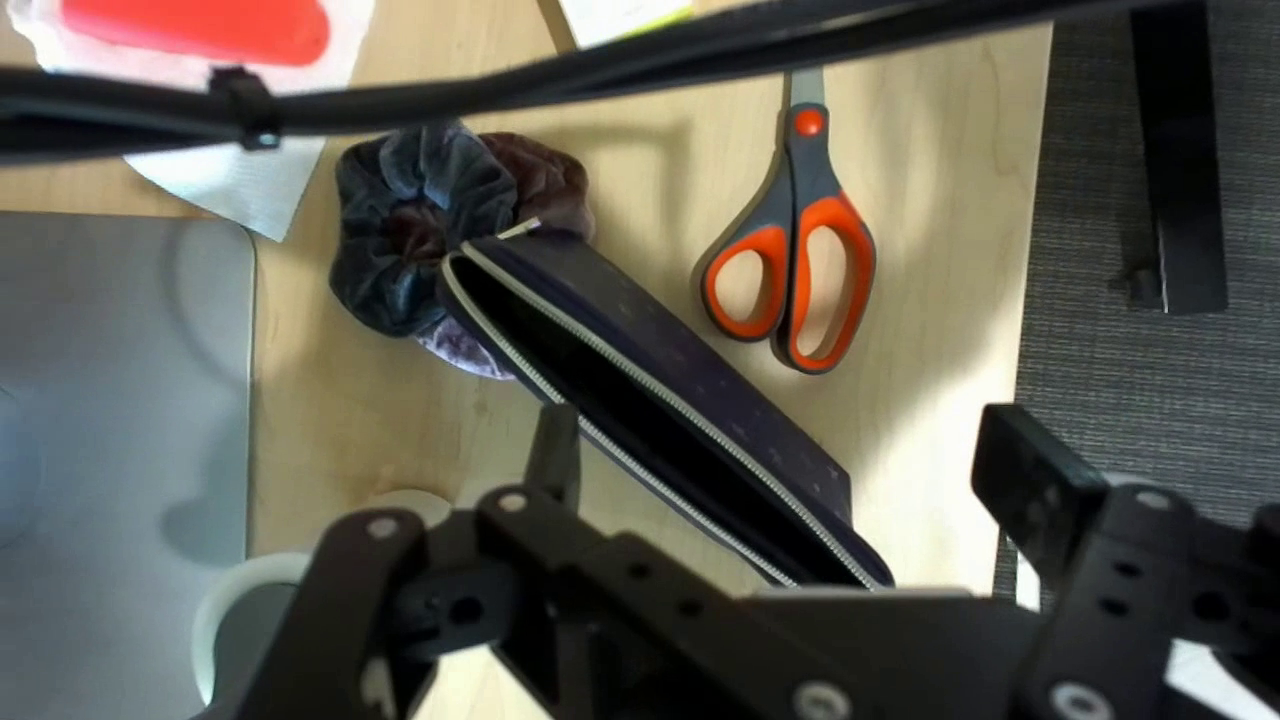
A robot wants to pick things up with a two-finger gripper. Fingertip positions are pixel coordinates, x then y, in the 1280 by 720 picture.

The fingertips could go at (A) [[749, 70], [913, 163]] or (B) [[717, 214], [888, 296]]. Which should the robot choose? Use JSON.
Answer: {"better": "B", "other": "slips"}

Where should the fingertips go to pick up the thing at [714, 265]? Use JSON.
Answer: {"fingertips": [[728, 194], [895, 280]]}

